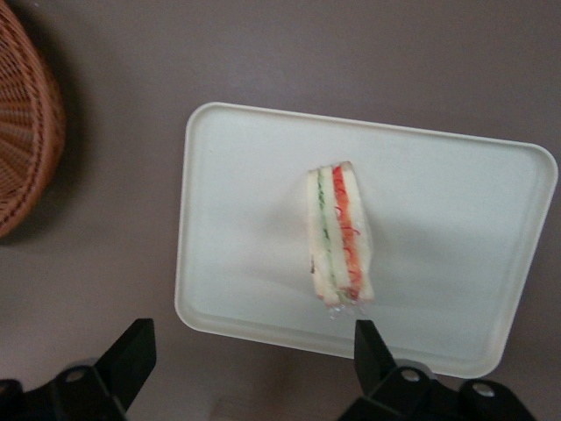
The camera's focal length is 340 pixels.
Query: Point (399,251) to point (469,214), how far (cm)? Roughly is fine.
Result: 8
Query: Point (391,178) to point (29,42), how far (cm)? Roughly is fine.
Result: 37
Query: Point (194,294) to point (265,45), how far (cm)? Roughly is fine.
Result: 29
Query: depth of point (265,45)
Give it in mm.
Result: 344
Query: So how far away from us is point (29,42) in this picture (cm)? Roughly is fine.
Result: 31
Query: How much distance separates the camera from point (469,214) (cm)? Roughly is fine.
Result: 35
